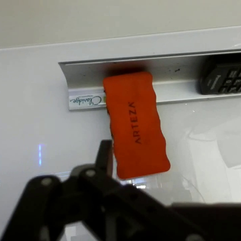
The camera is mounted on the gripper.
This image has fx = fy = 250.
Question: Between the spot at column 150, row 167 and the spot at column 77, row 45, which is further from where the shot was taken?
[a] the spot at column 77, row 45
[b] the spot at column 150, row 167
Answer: [a]

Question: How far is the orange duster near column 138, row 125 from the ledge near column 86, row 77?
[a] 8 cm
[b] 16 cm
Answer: [a]

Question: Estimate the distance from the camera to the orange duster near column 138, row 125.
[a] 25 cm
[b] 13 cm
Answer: [a]

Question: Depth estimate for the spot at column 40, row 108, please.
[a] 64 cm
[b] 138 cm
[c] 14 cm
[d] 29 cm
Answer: [d]

